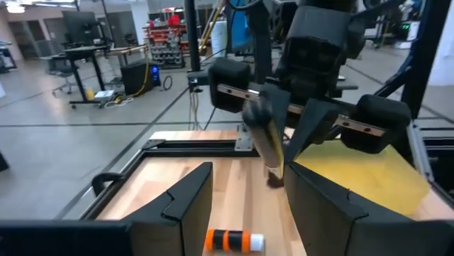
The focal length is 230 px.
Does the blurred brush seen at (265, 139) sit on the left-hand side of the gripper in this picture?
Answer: No.
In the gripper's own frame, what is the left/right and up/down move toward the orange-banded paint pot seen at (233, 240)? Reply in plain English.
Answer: Jog 0.4 centimeters to the left and 25.1 centimeters down.
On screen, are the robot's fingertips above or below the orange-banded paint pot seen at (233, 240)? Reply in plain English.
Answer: In the image, the robot's fingertips are above the orange-banded paint pot seen at (233, 240).
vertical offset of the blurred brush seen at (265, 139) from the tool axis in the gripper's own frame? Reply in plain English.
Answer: 0.5 centimeters up in the tool frame.
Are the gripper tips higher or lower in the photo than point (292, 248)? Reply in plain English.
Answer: The gripper tips are higher in the photo.
